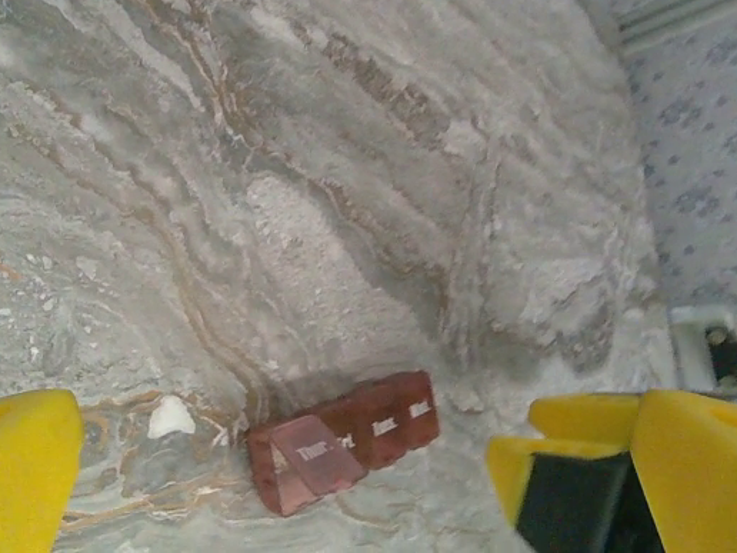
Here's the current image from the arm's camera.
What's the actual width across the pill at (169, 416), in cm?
Around 1.7 cm across.

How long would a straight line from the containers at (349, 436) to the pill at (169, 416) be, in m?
Estimated: 0.089 m.

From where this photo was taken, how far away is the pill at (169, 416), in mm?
247 mm from the camera.

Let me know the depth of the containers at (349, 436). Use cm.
Looks like 28.0 cm.

